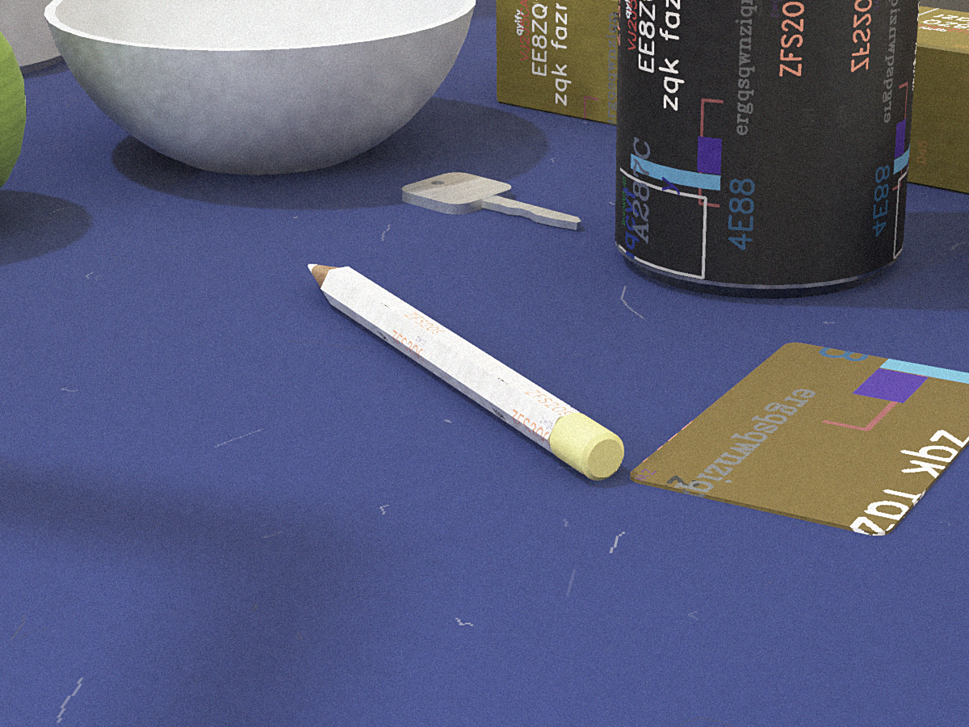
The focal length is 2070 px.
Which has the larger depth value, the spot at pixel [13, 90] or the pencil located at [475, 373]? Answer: the spot at pixel [13, 90]
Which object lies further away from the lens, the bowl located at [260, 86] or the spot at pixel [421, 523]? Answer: the bowl located at [260, 86]
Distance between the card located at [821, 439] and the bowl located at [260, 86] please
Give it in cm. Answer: 21.6 cm
